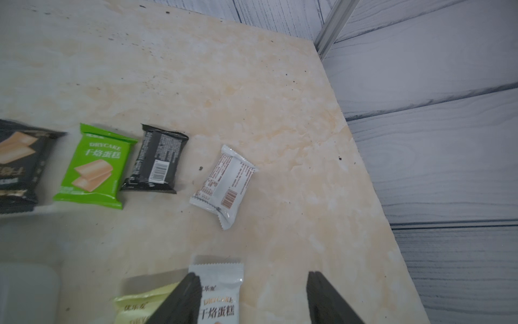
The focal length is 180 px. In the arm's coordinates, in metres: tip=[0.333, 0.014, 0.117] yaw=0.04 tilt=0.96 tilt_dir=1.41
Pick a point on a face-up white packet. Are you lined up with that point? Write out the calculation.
Face-up white packet: pixel (224, 291)
Going straight down, the gripper lands at: (227, 270)
Gap right in the image ≈ -0.003 m
Gap up in the image ≈ -0.016 m
Image right, in the arm's axes = (cos(yaw), sin(yaw)) = (cos(0.04), sin(0.04)) = (0.999, 0.040)
Image up, in the arm's axes = (-sin(yaw), cos(yaw)) = (-0.040, 0.999)
Move = gap right × image right + gap up × image up = -0.003 × (0.999, 0.040) + (-0.016) × (-0.040, 0.999) = (-0.002, -0.016) m
Goal = tip + move = (0.333, 0.014) + (-0.002, -0.016) = (0.331, -0.002) m
Length of the move = √((-0.002)² + (-0.016)²) = 0.016 m
Lined up (within 0.02 m)? 0.016 < 0.02, so yes
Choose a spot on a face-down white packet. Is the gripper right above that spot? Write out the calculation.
Face-down white packet: pixel (224, 185)
Going straight down, the gripper lands at: (227, 270)
Gap right in the image ≈ -0.011 m
Gap up in the image ≈ 0.080 m
Image right, in the arm's axes = (cos(yaw), sin(yaw)) = (cos(0.04), sin(0.04)) = (0.999, 0.040)
Image up, in the arm's axes = (-sin(yaw), cos(yaw)) = (-0.040, 0.999)
Move = gap right × image right + gap up × image up = -0.011 × (0.999, 0.040) + 0.080 × (-0.040, 0.999) = (-0.014, 0.079) m
Goal = tip + move = (0.333, 0.014) + (-0.014, 0.079) = (0.319, 0.093) m
Length of the move = √((-0.014)² + 0.079²) = 0.080 m
Lined up (within 0.02 m)? 0.080 ≥ 0.02, so no
